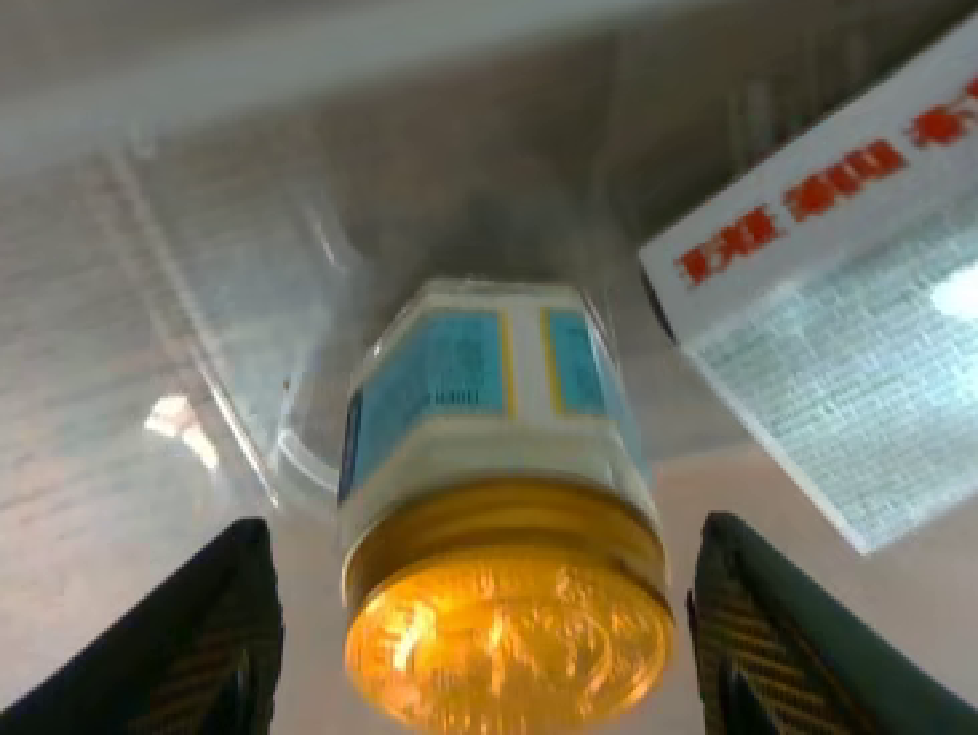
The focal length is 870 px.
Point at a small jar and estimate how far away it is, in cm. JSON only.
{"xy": [511, 626], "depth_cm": 9.3}
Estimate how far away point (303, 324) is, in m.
0.141
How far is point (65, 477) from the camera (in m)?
0.156
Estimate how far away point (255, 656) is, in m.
0.086
